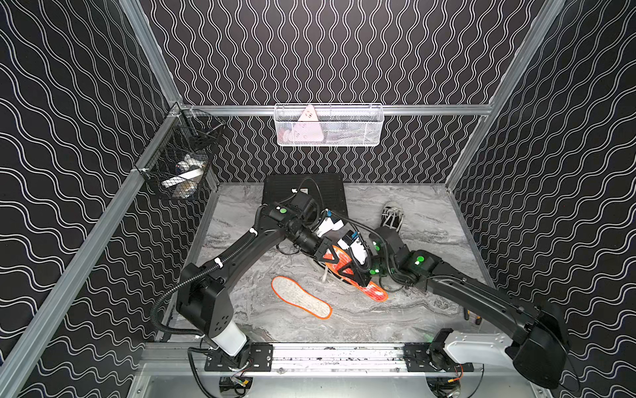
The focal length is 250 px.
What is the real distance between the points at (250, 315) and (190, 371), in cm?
21.7
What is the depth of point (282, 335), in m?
0.802
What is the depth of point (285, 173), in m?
1.230
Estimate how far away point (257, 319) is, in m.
0.841
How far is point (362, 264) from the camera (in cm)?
66.7
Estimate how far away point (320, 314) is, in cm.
83.6
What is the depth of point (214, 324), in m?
0.449
